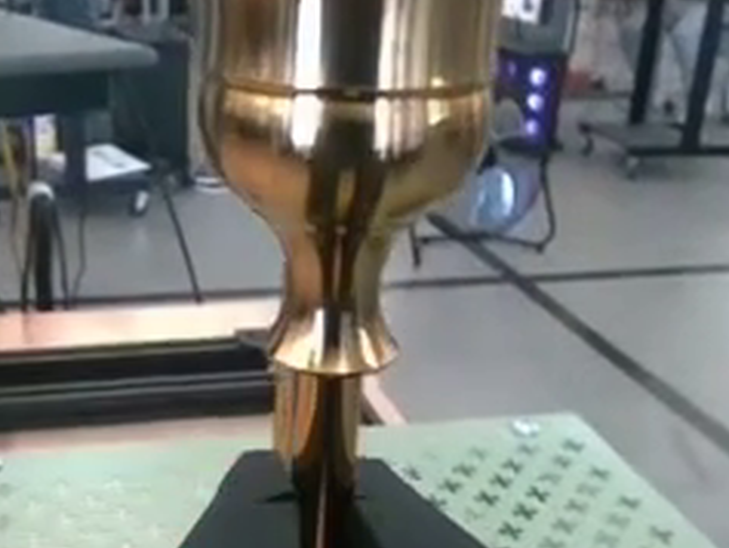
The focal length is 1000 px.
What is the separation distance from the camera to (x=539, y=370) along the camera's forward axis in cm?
263.0

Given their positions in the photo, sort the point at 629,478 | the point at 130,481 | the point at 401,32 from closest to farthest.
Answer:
1. the point at 401,32
2. the point at 130,481
3. the point at 629,478

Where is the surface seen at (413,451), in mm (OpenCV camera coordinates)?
(14, 54, 309)

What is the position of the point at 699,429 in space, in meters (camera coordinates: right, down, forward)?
(0.760, 0.363, 2.419)

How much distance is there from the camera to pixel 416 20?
0.09m

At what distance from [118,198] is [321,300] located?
369.6 centimetres

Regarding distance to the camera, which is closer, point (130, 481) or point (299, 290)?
point (299, 290)

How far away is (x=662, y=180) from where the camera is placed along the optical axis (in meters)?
4.43

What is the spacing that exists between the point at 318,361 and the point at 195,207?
3636 mm

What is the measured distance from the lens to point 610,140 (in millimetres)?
4467

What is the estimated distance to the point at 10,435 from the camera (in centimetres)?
54.9

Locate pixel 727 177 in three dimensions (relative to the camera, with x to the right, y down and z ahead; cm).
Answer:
(151.6, -40.3, 453.8)

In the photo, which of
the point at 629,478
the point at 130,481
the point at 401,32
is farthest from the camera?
the point at 629,478

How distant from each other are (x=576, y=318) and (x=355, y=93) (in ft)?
9.69

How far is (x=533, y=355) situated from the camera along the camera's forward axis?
2728 mm

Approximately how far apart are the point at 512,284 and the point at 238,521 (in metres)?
3.16

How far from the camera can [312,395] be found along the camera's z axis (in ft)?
0.31

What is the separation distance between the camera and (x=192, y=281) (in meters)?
2.98

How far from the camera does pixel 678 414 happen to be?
8.126ft

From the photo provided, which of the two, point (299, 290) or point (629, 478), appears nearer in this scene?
point (299, 290)

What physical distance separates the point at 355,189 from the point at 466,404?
2375mm

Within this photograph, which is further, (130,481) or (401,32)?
(130,481)
